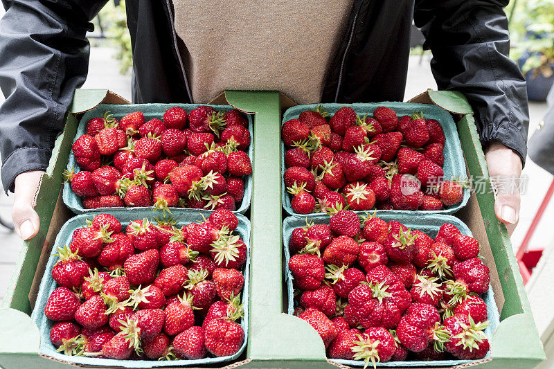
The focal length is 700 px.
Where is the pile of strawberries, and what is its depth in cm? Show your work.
Location: (149, 289)
Opposite edges: (47, 302), (244, 280)
Span in pixels = √((244 − 47)² + (302 − 280)²) = 198 px
True span ≈ 17.7 cm
Distance = focal length × true span ÷ span in pixels = 700 × 17.7 ÷ 198 = 62.6 cm
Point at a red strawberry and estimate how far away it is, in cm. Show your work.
Location: (421, 328)
Opposite edges: (399, 322), (450, 336)
Span in pixels = √((450 − 399)² + (336 − 322)²) = 53 px
True span ≈ 4.6 cm
Distance = focal length × true span ÷ span in pixels = 700 × 4.6 ÷ 53 = 60.8 cm
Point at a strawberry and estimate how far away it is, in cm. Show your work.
Location: (378, 300)
Opposite edges: (347, 319), (400, 282)
Span in pixels = √((400 − 347)² + (319 − 282)²) = 65 px
True span ≈ 5.8 cm
Distance = focal length × true span ÷ span in pixels = 700 × 5.8 ÷ 65 = 62.5 cm
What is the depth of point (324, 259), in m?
0.656
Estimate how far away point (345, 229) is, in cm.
66.0
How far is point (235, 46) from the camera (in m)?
0.712
